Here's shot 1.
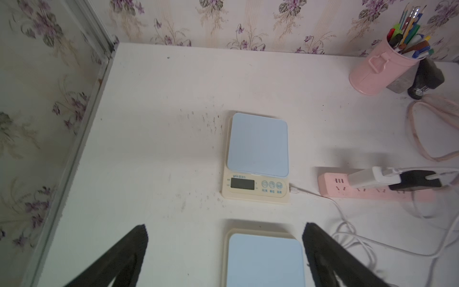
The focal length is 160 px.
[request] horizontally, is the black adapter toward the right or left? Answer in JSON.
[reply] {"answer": "right"}
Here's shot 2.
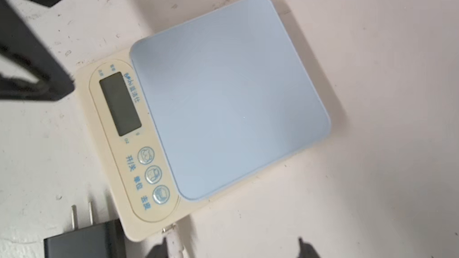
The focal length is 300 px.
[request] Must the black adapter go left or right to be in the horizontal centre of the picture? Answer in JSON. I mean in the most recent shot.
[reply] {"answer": "right"}
